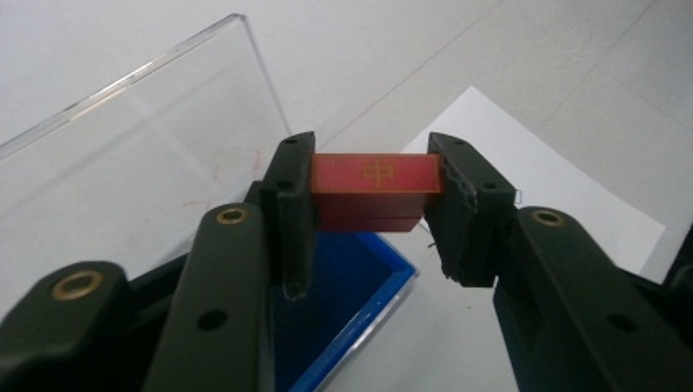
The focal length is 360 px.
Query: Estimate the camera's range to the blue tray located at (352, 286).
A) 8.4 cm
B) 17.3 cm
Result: B)
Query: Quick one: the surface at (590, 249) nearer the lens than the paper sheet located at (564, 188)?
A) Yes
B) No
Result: A)
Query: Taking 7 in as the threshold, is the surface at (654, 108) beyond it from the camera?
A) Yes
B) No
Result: A)
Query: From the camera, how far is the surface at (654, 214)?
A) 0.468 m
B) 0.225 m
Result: B)
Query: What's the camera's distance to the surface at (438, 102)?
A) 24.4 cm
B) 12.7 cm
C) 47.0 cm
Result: A)
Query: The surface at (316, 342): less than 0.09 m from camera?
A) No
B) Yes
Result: A)
